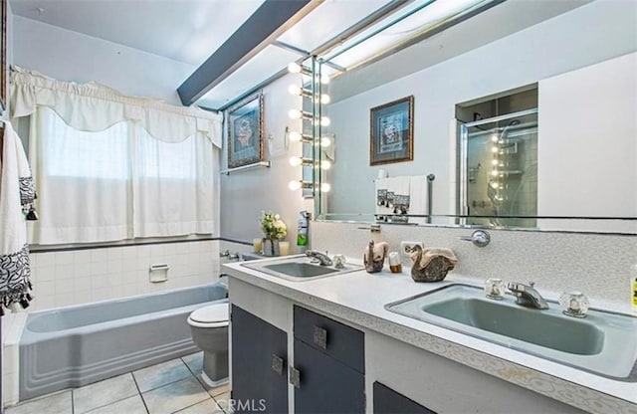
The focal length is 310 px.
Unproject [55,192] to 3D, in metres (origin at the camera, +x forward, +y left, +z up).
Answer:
(2.44, 2.04, 0.11)

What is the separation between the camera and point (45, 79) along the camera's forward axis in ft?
7.71

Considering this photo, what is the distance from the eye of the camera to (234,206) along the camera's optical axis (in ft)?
10.4

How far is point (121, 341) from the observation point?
2191 mm

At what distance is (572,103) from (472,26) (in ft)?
1.90

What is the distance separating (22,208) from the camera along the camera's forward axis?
62.3 inches

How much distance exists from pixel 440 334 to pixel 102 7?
9.55 feet

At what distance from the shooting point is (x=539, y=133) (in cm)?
126

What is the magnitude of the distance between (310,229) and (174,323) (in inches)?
50.8

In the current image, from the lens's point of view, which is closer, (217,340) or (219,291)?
(217,340)

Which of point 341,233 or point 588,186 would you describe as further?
point 341,233

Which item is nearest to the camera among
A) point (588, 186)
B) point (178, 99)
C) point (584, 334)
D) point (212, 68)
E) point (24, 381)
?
point (584, 334)

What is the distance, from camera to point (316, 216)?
7.13ft

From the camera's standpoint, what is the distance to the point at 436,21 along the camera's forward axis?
1597mm

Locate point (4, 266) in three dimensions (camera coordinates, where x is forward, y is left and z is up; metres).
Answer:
(1.34, 1.34, -0.25)

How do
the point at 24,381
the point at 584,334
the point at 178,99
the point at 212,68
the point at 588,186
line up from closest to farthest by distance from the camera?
1. the point at 584,334
2. the point at 588,186
3. the point at 24,381
4. the point at 212,68
5. the point at 178,99

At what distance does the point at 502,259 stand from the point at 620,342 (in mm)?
513

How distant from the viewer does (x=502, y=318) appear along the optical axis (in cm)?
105

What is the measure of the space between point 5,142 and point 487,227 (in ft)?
7.21

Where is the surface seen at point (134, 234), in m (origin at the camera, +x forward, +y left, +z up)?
(2.80, 1.64, -0.24)

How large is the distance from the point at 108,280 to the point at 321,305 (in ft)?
7.98

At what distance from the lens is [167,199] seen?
298 cm

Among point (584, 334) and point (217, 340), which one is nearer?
point (584, 334)
